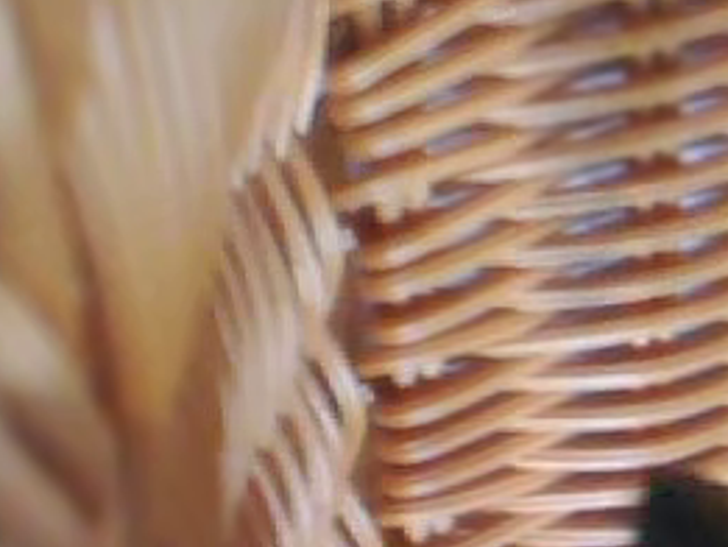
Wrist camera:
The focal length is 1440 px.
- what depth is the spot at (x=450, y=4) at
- 12.8 cm, roughly.
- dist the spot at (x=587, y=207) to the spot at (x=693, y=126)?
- About 1.3 cm apart.
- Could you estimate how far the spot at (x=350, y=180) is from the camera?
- The spot at (x=350, y=180) sits about 13.4 cm away.
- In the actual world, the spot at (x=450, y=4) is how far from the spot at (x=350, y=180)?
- 1.9 cm
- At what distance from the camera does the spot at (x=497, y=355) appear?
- 14.5 cm from the camera.
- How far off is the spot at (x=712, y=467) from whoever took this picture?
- Approximately 15.5 cm.
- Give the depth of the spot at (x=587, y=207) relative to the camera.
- That's 13.8 cm.
